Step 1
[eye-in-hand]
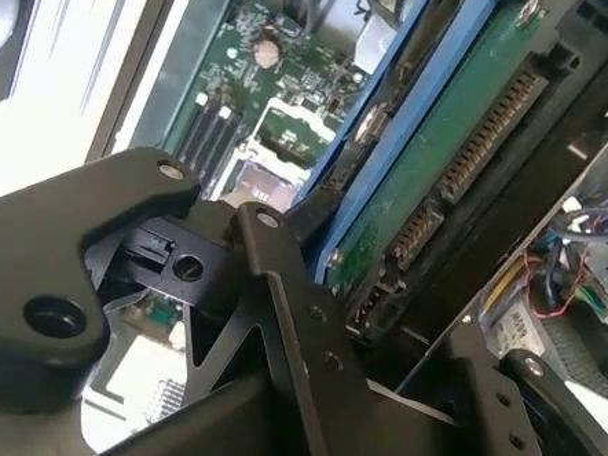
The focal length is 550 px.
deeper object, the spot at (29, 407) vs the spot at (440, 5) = The spot at (440, 5)
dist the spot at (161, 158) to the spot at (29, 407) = 0.060 meters
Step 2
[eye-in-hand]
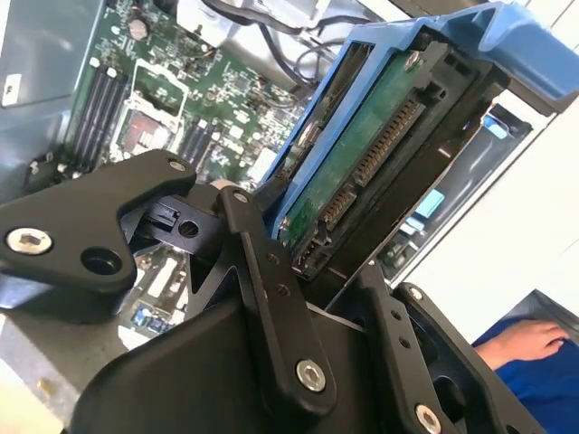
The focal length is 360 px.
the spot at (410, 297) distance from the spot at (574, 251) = 0.599 meters
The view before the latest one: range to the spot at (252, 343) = 0.094 meters
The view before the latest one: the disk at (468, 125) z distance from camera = 0.103 meters
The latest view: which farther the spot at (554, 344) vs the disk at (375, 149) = The spot at (554, 344)
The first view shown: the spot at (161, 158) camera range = 0.115 meters
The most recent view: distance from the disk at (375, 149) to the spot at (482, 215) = 0.492 meters
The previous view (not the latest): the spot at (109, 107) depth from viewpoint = 0.316 meters
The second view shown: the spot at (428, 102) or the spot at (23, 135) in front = The spot at (428, 102)
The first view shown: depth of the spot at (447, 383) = 0.105 meters
